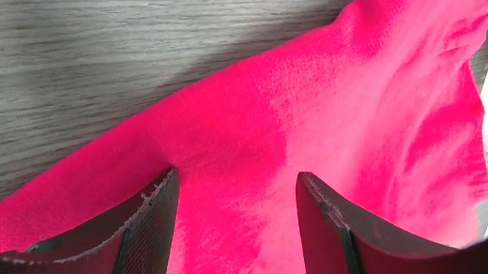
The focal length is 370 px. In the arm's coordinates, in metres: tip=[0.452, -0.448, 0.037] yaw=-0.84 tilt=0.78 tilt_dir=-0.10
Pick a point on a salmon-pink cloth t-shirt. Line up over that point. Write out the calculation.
Salmon-pink cloth t-shirt: at (365, 103)
Where the gripper would land: (228, 169)
Error right in the image ≈ 0.078 m
Error up in the image ≈ 0.017 m
Image right, in the arm's axes = (cos(yaw), sin(yaw)) = (cos(-0.84), sin(-0.84)) = (0.667, -0.745)
Image up, in the arm's axes = (-sin(yaw), cos(yaw)) = (0.745, 0.667)
Move = error right × image right + error up × image up = 0.078 × (0.667, -0.745) + 0.017 × (0.745, 0.667) = (0.065, -0.047) m
New position = tip + move = (0.452, -0.448) + (0.065, -0.047) = (0.517, -0.495) m
Length of the move = √(0.065² + (-0.047)²) = 0.080 m
Lined up before the move (within 0.02 m)? 0.080 ≥ 0.02, so no
